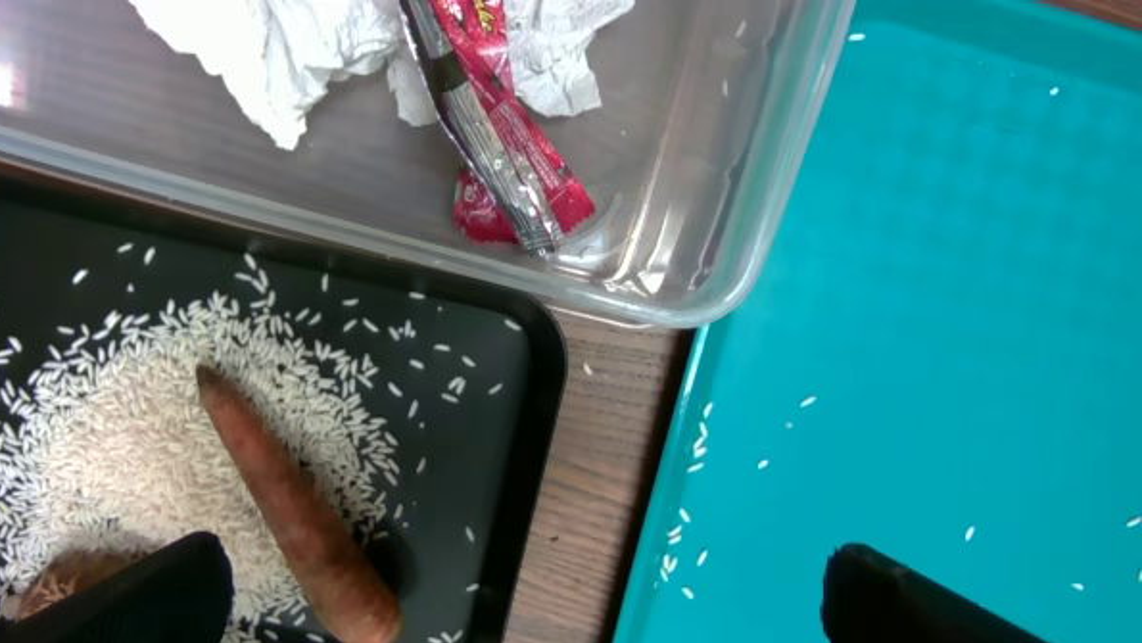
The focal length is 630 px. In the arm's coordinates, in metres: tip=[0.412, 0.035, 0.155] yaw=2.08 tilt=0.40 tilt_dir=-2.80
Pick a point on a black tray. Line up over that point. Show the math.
Black tray: pixel (488, 423)
Going straight down, the gripper lands at: (501, 405)
Error right in the image ≈ -0.005 m
Error up in the image ≈ -0.007 m
Image right, in the arm's axes = (cos(yaw), sin(yaw)) = (cos(2.08), sin(2.08)) = (-0.487, 0.873)
Image up, in the arm's axes = (-sin(yaw), cos(yaw)) = (-0.873, -0.487)
Move = error right × image right + error up × image up = -0.005 × (-0.487, 0.873) + (-0.007) × (-0.873, -0.487) = (0.009, -0.001) m
Goal = tip + move = (0.412, 0.035) + (0.009, -0.001) = (0.421, 0.034) m
Distance to move = √(0.009² + (-0.001)²) = 0.009 m
Lined up to begin with (within 0.02 m)? 0.009 < 0.02, so yes
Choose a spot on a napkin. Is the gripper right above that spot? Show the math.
Napkin: pixel (279, 47)
Going straight down, the gripper lands at: (501, 405)
Error right in the image ≈ -0.073 m
Error up in the image ≈ 0.122 m
Image right, in the arm's axes = (cos(yaw), sin(yaw)) = (cos(2.08), sin(2.08)) = (-0.487, 0.873)
Image up, in the arm's axes = (-sin(yaw), cos(yaw)) = (-0.873, -0.487)
Move = error right × image right + error up × image up = -0.073 × (-0.487, 0.873) + 0.122 × (-0.873, -0.487) = (-0.071, -0.123) m
Goal = tip + move = (0.412, 0.035) + (-0.071, -0.123) = (0.341, -0.088) m
Distance to move = √((-0.071)² + (-0.123)²) = 0.142 m
Lined up (within 0.02 m)? 0.142 ≥ 0.02, so no
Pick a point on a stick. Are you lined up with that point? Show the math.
Stick: pixel (298, 509)
Going straight down, the gripper lands at: (501, 405)
Error right in the image ≈ -0.075 m
Error up in the image ≈ -0.036 m
Image right, in the arm's axes = (cos(yaw), sin(yaw)) = (cos(2.08), sin(2.08)) = (-0.487, 0.873)
Image up, in the arm's axes = (-sin(yaw), cos(yaw)) = (-0.873, -0.487)
Move = error right × image right + error up × image up = -0.075 × (-0.487, 0.873) + (-0.036) × (-0.873, -0.487) = (0.068, -0.048) m
Goal = tip + move = (0.412, 0.035) + (0.068, -0.048) = (0.480, -0.013) m
Distance to move = √(0.068² + (-0.048)²) = 0.083 m
Lined up (within 0.02 m)? 0.083 ≥ 0.02, so no
